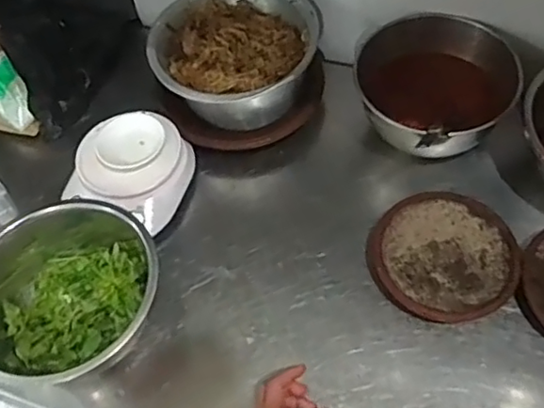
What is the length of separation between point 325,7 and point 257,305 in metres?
0.45

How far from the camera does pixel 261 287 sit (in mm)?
723

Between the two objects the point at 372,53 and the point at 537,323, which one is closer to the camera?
the point at 537,323

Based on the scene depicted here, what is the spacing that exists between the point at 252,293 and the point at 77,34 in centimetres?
48.0

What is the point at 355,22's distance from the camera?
2.803ft

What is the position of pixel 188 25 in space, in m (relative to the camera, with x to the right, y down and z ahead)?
(-0.118, -0.253, 0.833)

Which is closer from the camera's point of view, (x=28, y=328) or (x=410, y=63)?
(x=28, y=328)

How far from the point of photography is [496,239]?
0.72m

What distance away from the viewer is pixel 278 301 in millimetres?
709

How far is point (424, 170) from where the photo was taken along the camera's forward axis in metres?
0.84

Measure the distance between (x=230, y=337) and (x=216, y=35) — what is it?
1.340 ft

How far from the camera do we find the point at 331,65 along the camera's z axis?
0.91 m

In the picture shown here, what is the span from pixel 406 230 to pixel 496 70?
0.26 m

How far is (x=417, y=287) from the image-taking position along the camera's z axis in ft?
2.30

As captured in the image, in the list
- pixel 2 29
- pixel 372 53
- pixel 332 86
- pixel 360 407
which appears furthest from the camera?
pixel 332 86

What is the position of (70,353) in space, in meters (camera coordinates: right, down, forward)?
(-0.224, 0.166, 0.673)

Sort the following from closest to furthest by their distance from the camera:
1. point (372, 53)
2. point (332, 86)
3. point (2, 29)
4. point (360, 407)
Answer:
point (360, 407) → point (2, 29) → point (372, 53) → point (332, 86)

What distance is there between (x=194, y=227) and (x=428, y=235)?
30.4cm

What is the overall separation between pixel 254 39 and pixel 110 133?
23.7 centimetres

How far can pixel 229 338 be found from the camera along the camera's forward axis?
0.70 metres

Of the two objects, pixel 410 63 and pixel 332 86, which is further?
pixel 332 86

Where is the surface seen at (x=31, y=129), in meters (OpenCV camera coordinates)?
(-0.353, -0.110, 0.873)

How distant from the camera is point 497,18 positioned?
782mm
